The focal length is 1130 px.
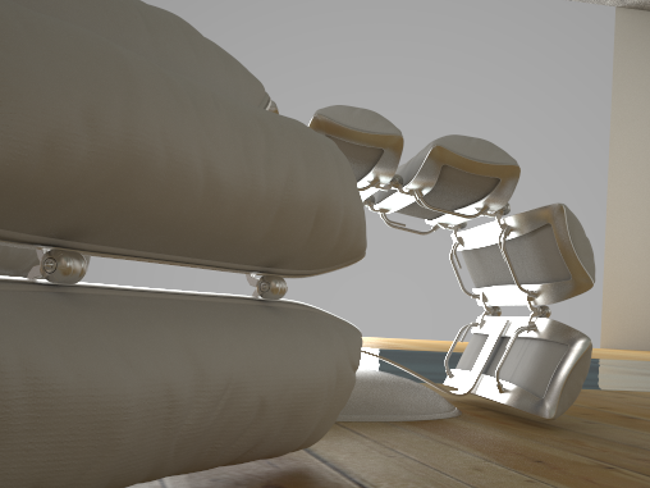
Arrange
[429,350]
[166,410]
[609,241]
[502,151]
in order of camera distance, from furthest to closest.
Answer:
1. [609,241]
2. [429,350]
3. [502,151]
4. [166,410]

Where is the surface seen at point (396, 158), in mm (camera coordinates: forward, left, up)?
(1488, -94, 112)

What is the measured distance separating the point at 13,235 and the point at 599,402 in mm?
1614

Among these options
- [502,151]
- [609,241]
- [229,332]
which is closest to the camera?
[229,332]

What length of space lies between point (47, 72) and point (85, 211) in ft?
0.30

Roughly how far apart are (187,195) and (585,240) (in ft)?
2.90

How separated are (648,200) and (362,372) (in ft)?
22.4

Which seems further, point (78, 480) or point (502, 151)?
point (502, 151)

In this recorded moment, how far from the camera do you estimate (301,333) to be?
92 cm

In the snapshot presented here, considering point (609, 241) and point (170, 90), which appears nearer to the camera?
point (170, 90)

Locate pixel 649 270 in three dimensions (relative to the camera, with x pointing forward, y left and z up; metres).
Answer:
(8.05, -2.33, -0.19)

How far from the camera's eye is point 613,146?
316 inches

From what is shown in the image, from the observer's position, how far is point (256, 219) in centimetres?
83

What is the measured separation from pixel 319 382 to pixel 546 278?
707mm

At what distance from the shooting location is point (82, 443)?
2.07 ft

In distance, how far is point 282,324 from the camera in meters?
0.91

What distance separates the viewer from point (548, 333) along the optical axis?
153 centimetres

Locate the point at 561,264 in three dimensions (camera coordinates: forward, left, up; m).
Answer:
(1.50, -0.32, -0.03)

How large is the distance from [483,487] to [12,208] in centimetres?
49

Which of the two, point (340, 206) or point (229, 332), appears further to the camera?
point (340, 206)

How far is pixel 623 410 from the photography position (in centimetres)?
191

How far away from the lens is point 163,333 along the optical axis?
0.73m

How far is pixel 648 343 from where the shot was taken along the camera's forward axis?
26.3ft
